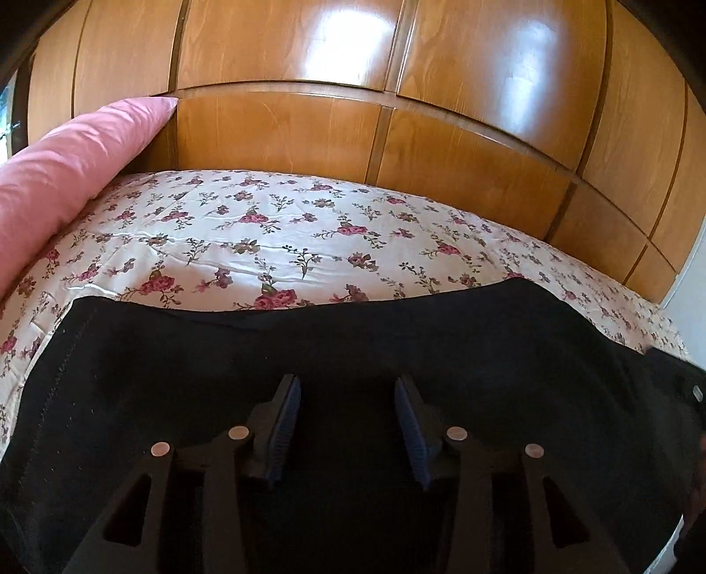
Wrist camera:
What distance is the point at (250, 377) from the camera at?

Approx. 4.4 in

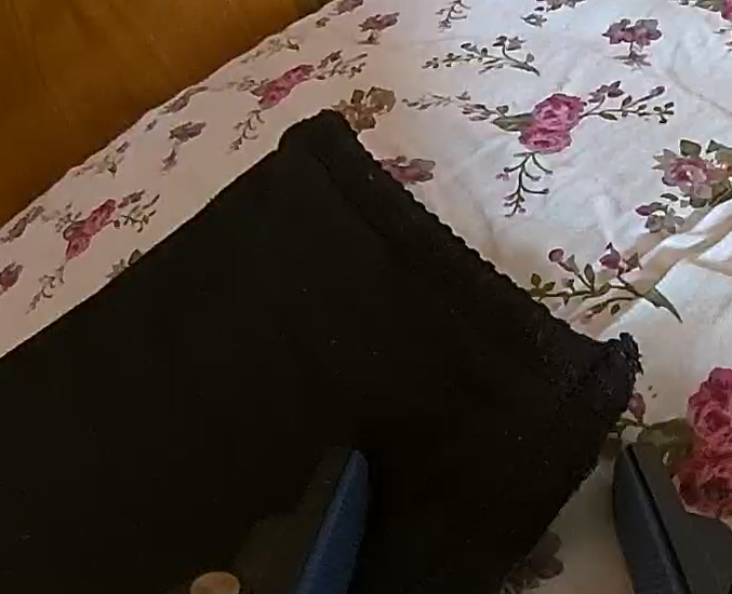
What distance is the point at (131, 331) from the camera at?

Approx. 7.1 in

